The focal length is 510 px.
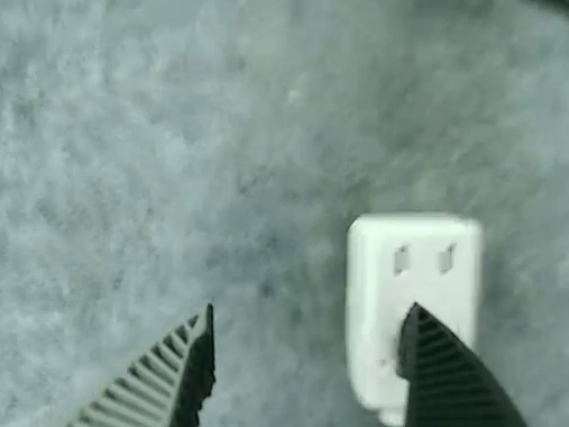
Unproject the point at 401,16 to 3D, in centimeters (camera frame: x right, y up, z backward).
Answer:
(3.3, 5.6, -14.9)

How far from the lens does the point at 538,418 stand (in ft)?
0.509

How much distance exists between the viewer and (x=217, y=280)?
0.147 metres

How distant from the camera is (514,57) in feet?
0.500

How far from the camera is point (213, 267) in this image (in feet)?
0.481

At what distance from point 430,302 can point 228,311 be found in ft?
0.186

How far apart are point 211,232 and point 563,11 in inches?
4.77

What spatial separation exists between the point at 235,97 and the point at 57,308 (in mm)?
79

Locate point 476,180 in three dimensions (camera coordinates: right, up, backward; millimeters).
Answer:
(56, 10, -152)

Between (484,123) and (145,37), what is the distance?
100 millimetres

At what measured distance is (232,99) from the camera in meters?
0.146

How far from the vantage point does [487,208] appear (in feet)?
0.501

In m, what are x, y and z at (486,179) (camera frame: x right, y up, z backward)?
(0.059, 0.010, -0.153)

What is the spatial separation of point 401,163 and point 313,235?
3.3 cm

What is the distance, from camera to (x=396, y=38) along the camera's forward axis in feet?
0.490

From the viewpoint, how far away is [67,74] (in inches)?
5.59

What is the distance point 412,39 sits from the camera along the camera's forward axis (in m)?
0.150
